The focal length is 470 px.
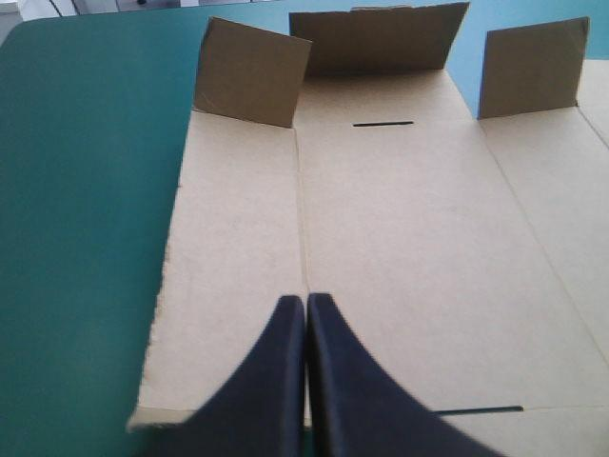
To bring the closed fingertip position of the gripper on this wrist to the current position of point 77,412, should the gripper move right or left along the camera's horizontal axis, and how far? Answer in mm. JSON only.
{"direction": "left", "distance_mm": 133}

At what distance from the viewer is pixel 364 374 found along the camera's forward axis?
0.262ft

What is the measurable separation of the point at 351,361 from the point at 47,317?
0.305 meters

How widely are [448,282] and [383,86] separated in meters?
0.259

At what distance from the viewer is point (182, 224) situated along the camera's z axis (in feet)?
1.228

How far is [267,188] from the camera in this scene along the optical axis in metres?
0.405

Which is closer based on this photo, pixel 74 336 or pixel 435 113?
pixel 74 336

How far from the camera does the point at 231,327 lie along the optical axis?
1.011 feet

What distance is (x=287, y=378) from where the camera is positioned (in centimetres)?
7.9

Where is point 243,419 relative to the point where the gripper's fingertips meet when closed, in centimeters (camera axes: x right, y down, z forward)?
(-1.0, -0.1, -5.3)

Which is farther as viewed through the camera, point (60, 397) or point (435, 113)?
point (435, 113)

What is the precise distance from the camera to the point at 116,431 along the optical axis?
0.271 metres

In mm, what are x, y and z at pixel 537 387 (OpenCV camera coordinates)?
(137, 106, 276)

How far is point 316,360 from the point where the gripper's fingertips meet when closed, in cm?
3.2

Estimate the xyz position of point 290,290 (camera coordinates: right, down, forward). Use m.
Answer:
(-0.007, 0.060, 0.326)

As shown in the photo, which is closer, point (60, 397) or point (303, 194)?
point (60, 397)

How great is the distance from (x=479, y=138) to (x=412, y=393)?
0.260 m

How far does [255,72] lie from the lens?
440 millimetres

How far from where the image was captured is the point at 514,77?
44.8 cm

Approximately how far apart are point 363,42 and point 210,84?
16.7cm

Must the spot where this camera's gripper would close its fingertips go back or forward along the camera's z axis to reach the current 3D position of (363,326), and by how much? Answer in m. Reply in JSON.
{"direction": "forward", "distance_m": 0.189}

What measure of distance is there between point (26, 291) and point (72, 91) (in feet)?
0.898

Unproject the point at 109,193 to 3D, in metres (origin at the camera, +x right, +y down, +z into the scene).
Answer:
(-0.165, -0.010, 0.408)

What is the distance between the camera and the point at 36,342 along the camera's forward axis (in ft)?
1.021

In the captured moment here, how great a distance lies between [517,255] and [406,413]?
0.310m
